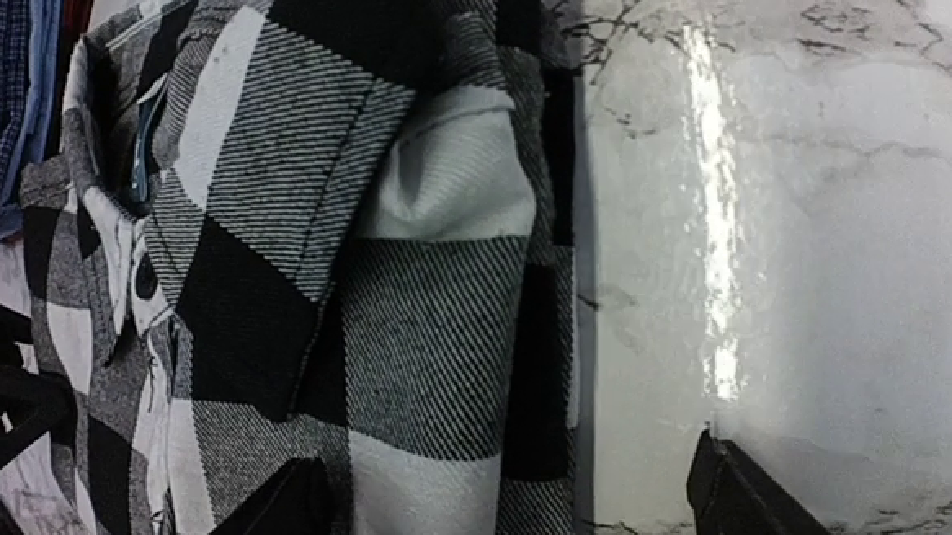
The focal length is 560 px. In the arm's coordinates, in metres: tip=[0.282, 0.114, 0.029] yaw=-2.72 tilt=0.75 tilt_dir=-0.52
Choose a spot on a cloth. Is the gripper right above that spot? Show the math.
Cloth: pixel (338, 289)
Spot straight below the gripper: (506, 489)
Error right in the picture ~ -0.023 m
Error up in the picture ~ 0.038 m
Picture right, in the arm's axes = (cos(yaw), sin(yaw)) = (cos(-2.72), sin(-2.72)) = (-0.912, -0.409)
Picture up, in the arm's axes = (-sin(yaw), cos(yaw)) = (0.409, -0.912)
Move = error right * picture right + error up * picture up = -0.023 * (-0.912, -0.409) + 0.038 * (0.409, -0.912) = (0.037, -0.025) m
Target = tip + move = (0.282, 0.114) + (0.037, -0.025) = (0.319, 0.089) m
Length of the move = sqrt(0.037**2 + (-0.025)**2) = 0.045 m
Lined up (within 0.02 m)? 0.045 >= 0.02, so no
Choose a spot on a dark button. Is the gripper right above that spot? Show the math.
Dark button: pixel (146, 282)
Spot straight below the gripper: (506, 489)
Error right in the picture ~ -0.087 m
Error up in the picture ~ 0.037 m
Picture right, in the arm's axes = (cos(yaw), sin(yaw)) = (cos(-2.72), sin(-2.72)) = (-0.912, -0.409)
Picture up, in the arm's axes = (-sin(yaw), cos(yaw)) = (0.409, -0.912)
Move = error right * picture right + error up * picture up = -0.087 * (-0.912, -0.409) + 0.037 * (0.409, -0.912) = (0.094, 0.002) m
Target = tip + move = (0.282, 0.114) + (0.094, 0.002) = (0.376, 0.116) m
Length of the move = sqrt(0.094**2 + 0.002**2) = 0.094 m
Lined up (within 0.02 m)? 0.094 >= 0.02, so no
